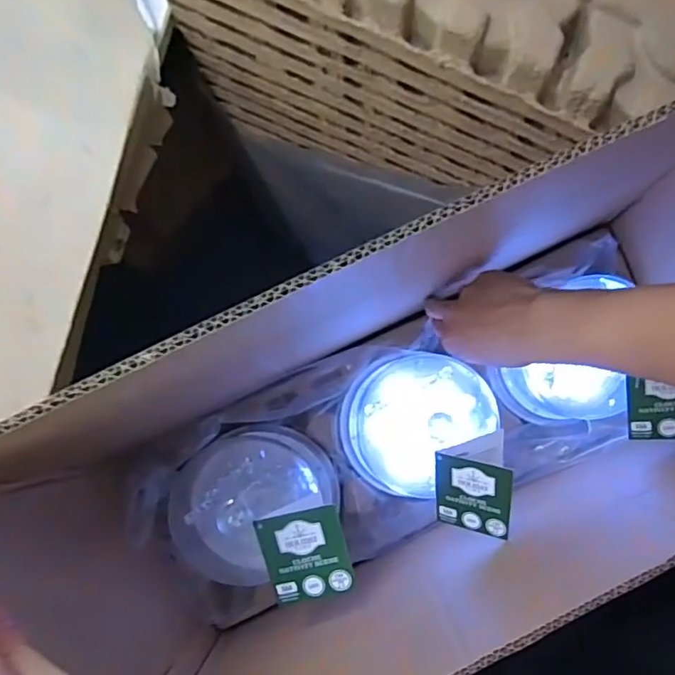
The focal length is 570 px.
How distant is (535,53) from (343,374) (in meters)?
0.320

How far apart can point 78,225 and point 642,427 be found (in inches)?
21.48

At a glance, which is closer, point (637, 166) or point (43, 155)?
point (637, 166)

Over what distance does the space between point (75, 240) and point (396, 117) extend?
334 mm

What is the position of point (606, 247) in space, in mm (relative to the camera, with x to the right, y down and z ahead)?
(275, -85, 566)

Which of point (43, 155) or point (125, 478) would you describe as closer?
point (125, 478)

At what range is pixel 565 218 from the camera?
0.569 metres

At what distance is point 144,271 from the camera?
1.066 meters

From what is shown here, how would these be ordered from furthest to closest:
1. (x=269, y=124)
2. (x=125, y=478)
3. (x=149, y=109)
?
(x=269, y=124), (x=149, y=109), (x=125, y=478)

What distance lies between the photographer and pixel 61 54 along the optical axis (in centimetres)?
63.2

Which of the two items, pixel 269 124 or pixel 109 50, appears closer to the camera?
pixel 109 50

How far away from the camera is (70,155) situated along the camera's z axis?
61.8 cm

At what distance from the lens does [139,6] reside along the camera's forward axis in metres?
0.638

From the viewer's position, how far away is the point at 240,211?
1.105 m

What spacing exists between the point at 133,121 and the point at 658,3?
0.477 m

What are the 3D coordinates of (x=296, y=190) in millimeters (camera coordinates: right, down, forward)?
(-44, -185, 854)

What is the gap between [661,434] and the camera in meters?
0.421

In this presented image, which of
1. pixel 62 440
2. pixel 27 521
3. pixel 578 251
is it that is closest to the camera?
pixel 27 521

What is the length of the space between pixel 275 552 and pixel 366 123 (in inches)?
18.54

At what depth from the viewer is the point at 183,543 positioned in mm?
464

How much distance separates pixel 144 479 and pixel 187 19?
1.448 ft

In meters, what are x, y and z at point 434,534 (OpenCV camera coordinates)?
(0.099, 0.199, 0.530)

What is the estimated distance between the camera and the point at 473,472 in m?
0.410
